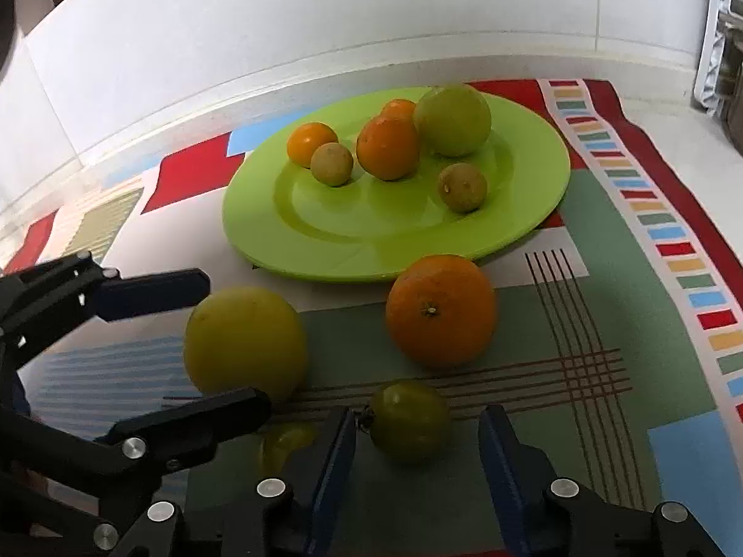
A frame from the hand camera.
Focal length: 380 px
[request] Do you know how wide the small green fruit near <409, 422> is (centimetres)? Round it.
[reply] 3 cm
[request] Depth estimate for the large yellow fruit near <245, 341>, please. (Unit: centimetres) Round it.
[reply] 12 cm
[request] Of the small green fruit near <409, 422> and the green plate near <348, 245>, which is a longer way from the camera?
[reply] The green plate
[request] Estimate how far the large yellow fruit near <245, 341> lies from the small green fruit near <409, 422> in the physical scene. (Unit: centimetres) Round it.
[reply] 6 cm
